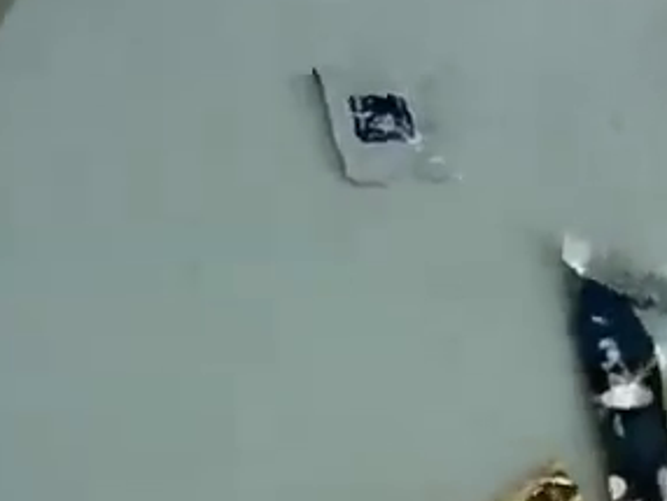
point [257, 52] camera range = 22.4 cm
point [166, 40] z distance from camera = 21.8 cm
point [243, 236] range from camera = 17.5 cm
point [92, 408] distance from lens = 13.6 cm
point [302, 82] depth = 22.0 cm
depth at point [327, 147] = 20.3 cm
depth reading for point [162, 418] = 13.9 cm
